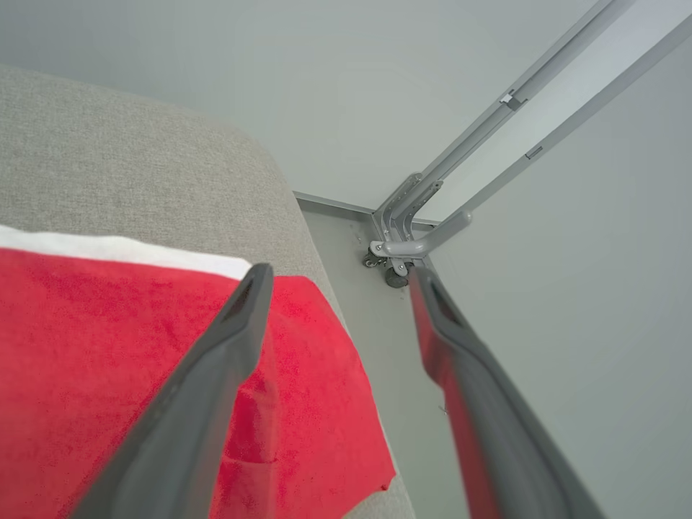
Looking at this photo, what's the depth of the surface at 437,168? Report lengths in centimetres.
About 92.3 centimetres.
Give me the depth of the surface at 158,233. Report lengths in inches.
About 9.2 inches.
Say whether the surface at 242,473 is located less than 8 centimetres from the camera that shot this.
No.
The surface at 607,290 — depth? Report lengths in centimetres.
About 65.8 centimetres.
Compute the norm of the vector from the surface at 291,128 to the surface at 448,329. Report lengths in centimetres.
About 66.9 centimetres.
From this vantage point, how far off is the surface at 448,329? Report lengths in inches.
About 3.2 inches.
